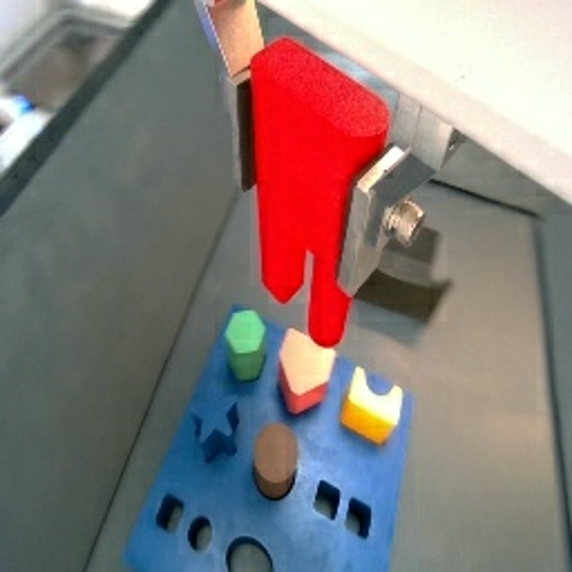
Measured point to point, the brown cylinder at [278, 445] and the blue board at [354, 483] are 94 millimetres apart.
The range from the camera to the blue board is 351 millimetres.
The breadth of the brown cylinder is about 36 millimetres.
